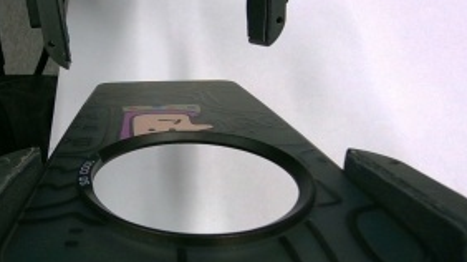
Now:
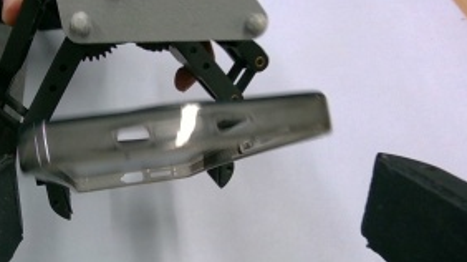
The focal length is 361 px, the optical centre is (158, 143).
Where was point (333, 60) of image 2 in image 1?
[390, 12]
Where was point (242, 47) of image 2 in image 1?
moved
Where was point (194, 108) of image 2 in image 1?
moved
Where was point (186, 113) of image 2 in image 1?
moved
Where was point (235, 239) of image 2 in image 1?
[274, 186]
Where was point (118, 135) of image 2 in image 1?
moved
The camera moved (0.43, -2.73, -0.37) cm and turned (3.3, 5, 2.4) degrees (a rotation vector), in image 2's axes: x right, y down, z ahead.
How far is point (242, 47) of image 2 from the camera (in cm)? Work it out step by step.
Match in image 1: it moved, so can't triangulate
Estimated depth ≈ 17.3 cm
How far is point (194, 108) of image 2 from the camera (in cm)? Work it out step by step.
Match in image 1: it moved, so can't triangulate
Estimated depth ≈ 8.9 cm
